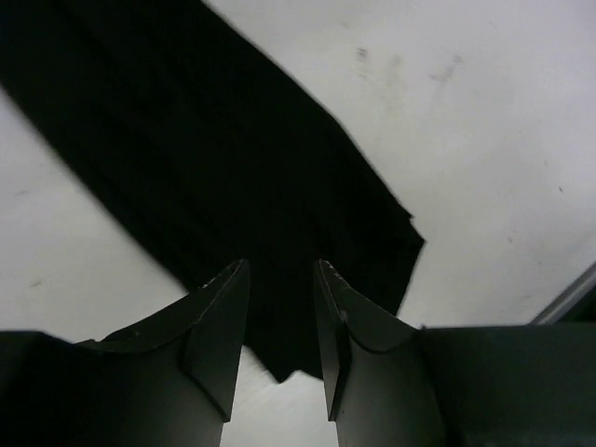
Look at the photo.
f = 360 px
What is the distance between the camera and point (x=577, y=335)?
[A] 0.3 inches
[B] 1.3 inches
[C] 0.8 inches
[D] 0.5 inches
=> [B] 1.3 inches
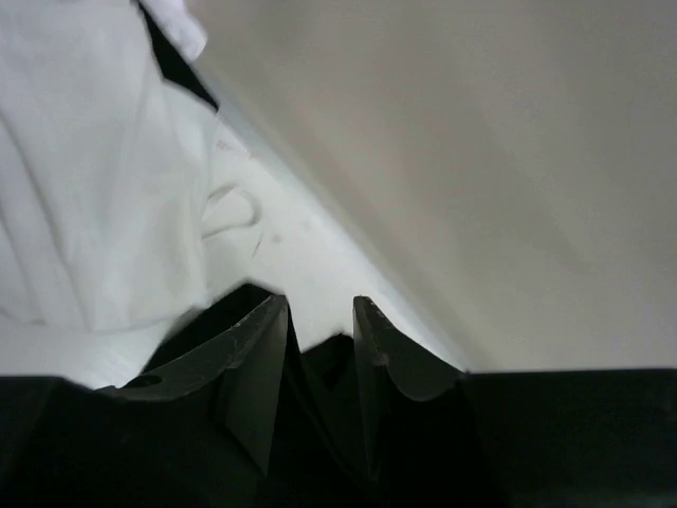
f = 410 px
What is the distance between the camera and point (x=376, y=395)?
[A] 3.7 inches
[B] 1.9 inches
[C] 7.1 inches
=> [A] 3.7 inches
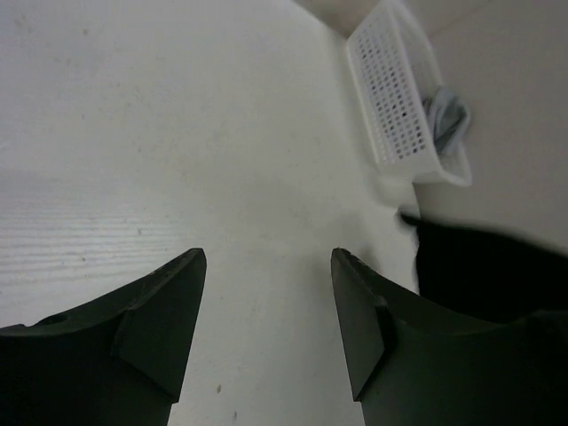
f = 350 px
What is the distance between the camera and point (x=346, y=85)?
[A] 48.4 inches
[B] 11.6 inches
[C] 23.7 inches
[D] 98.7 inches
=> [C] 23.7 inches
